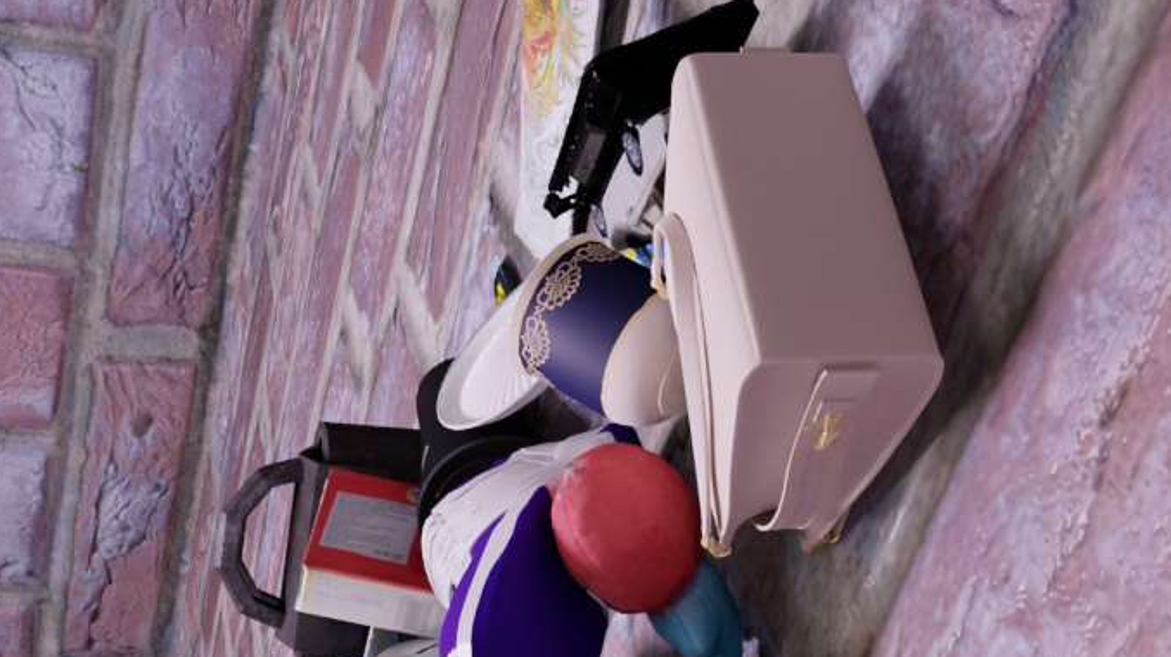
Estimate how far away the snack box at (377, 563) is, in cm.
110.1
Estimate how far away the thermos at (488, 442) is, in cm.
110.7
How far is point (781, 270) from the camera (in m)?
0.667
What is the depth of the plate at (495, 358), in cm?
103.3
